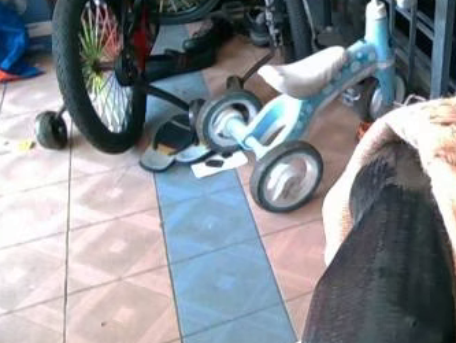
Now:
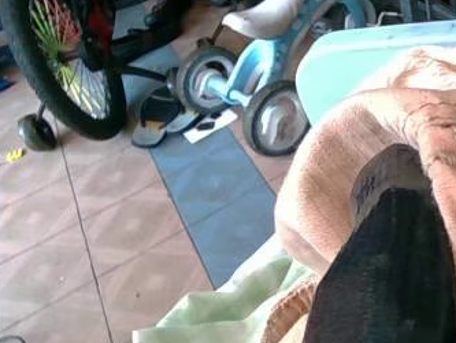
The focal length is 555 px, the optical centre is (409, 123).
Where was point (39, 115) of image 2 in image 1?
[58, 114]
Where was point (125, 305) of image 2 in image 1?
[87, 331]
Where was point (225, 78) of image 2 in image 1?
[245, 123]
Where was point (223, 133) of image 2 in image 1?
[230, 175]
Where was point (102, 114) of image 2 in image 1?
[118, 128]
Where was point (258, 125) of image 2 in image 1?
[266, 179]
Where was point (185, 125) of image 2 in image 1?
[195, 157]
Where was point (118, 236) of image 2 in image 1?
[100, 256]
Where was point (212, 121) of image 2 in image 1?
[222, 160]
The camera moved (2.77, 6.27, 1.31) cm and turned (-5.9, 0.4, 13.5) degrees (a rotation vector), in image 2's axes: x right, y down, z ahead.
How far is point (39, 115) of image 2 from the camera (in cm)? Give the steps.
Match in image 1: (58, 114)
Lens distortion: small
Without the rotation = (58, 114) rotated by (5.9, -0.4, -13.5) degrees = (54, 140)
Disparity in y = 140 - 115 = 25 px
Pixels from centre = 140 - 123 = 17 px
Depth = (focal length · move down - pixels from centre · move ahead) / disparity = (555 · 6.27 - 17 · 1.31) / 25 = (3479.85 - 22.27) / 25 = 3457.58 / 25 = 138.3 cm
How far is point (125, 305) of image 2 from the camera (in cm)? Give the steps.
Match in image 1: (87, 331)
Lens distortion: small
Without the rotation = (87, 331) rotated by (5.9, -0.4, -13.5) degrees = (143, 336)
Disparity in y = 336 - 305 = 31 px
Pixels from centre = 336 - 123 = 213 px
Depth = (focal length · move down - pixels from centre · move ahead) / disparity = (555 · 6.27 - 213 · 1.31) / 31 = (3479.85 - 279.03) / 31 = 3200.82 / 31 = 103.3 cm
